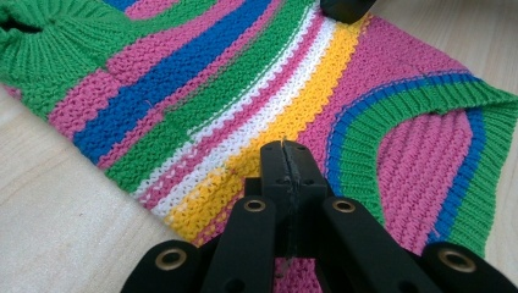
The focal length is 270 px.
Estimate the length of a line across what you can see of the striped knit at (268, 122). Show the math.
Actual size ≈ 22.8 cm
Opposite edges: (35, 113), (511, 132)
Apparent size = √((511 - 35)² + (132 - 113)²) = 476 px
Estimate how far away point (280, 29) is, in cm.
14.2
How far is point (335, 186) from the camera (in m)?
0.113
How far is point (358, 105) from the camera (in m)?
0.133
